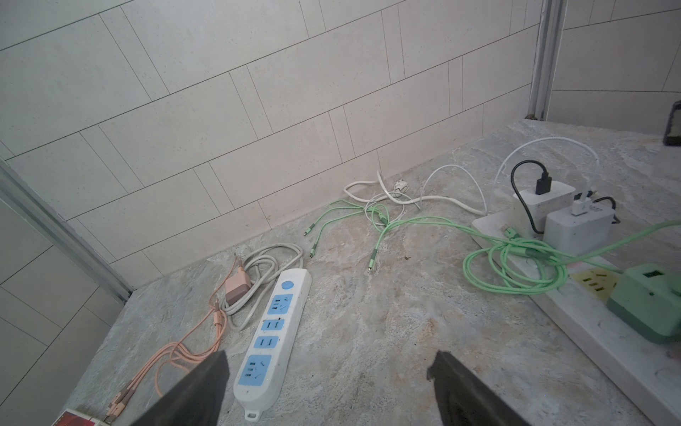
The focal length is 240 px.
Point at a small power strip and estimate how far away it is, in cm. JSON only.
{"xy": [259, 382], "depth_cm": 27.1}
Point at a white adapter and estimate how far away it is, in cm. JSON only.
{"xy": [575, 234], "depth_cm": 25.7}
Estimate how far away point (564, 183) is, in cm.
40.0
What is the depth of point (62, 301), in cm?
47.0
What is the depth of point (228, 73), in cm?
47.4
